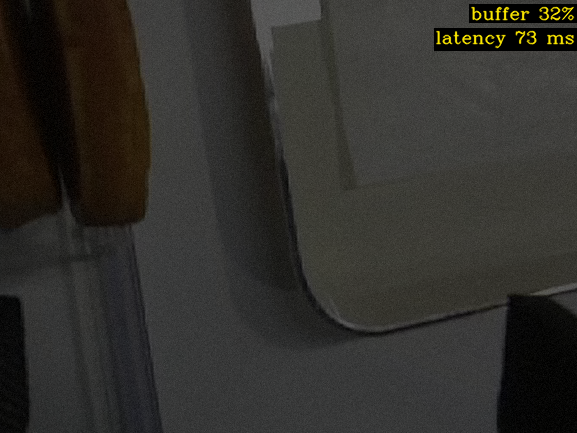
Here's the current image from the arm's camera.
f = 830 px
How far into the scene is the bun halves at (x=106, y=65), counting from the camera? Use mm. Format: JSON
{"value_mm": 196}
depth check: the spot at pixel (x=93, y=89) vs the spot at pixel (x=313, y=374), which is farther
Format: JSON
{"value": "spot at pixel (x=313, y=374)"}
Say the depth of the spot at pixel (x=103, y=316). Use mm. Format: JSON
{"value_mm": 300}
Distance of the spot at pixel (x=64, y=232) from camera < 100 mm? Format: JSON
{"value": false}
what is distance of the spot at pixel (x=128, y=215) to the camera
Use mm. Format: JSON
{"value_mm": 228}
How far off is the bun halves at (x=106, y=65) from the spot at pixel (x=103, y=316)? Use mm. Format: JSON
{"value_mm": 128}
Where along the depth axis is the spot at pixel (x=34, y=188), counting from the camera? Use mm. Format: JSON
{"value_mm": 209}
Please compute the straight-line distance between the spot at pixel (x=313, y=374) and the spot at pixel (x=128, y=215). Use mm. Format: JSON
{"value_mm": 124}
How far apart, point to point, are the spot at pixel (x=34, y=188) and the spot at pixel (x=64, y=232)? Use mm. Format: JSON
{"value_mm": 88}
